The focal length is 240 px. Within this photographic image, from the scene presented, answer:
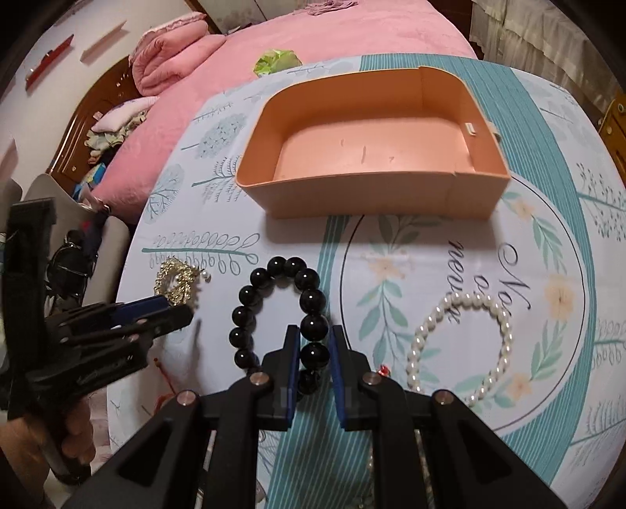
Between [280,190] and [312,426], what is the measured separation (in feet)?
0.514

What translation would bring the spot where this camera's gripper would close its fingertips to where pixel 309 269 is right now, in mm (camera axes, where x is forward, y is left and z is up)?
(29, 4, 37)

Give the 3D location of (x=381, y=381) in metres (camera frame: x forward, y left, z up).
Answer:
(0.073, -0.023, -0.038)

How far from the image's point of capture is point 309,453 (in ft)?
0.418

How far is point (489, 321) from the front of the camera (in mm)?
117

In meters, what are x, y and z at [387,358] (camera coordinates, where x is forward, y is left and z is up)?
(0.133, -0.044, -0.054)

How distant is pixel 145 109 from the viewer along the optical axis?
0.987 metres

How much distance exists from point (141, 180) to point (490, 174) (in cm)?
92.8

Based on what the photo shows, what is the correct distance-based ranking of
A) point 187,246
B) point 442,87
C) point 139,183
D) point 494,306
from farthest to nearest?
point 139,183 > point 187,246 > point 442,87 > point 494,306

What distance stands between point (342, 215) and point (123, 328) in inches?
6.65

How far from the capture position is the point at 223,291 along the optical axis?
0.614 feet

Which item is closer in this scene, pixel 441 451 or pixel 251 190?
pixel 441 451

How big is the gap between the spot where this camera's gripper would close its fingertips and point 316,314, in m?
0.018

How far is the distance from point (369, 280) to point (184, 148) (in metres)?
0.342

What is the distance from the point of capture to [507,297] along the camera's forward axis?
0.380 ft

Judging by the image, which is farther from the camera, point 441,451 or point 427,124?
point 427,124

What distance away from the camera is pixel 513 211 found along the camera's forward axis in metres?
0.127

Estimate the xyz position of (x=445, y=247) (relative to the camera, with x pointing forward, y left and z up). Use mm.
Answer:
(140, -86, 15)

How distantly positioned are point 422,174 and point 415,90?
12.6cm

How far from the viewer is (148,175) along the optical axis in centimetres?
62.6

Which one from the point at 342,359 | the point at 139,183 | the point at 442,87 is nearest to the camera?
the point at 342,359

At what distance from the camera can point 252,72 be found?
59.0 centimetres

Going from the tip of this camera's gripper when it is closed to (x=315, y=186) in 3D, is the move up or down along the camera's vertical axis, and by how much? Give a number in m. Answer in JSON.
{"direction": "up", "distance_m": 0.087}

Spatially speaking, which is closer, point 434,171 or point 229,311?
point 434,171

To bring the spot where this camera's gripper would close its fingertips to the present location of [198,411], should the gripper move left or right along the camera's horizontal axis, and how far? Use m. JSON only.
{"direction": "left", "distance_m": 0.037}

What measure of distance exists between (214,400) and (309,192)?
126mm

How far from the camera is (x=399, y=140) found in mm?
174
